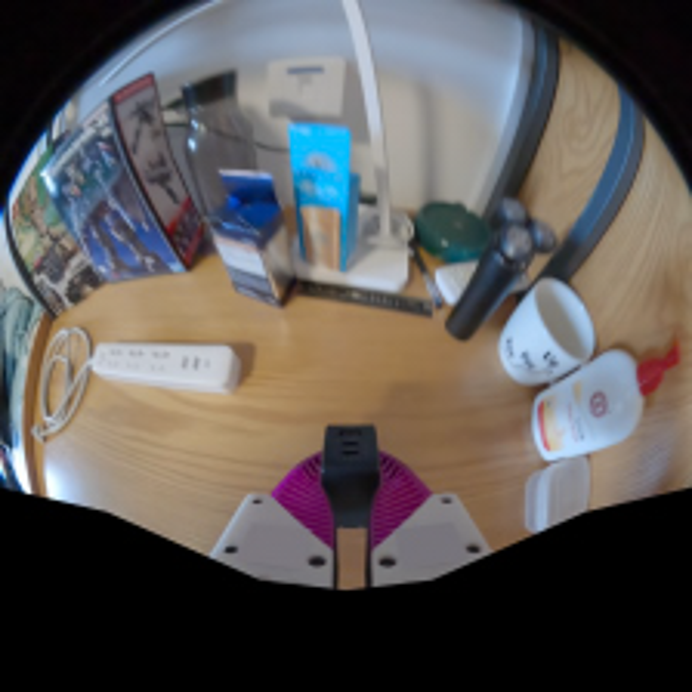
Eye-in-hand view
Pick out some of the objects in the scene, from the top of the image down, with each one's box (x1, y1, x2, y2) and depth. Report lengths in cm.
white desk lamp: [343, 0, 414, 253]; 28.1 cm
light blue box: [287, 124, 361, 272]; 17.1 cm
black electric shaver: [445, 198, 556, 340]; 14.4 cm
white mug: [497, 278, 596, 386]; 23.6 cm
black ruler: [297, 281, 432, 318]; 30.3 cm
white power strip: [93, 343, 241, 392]; 23.3 cm

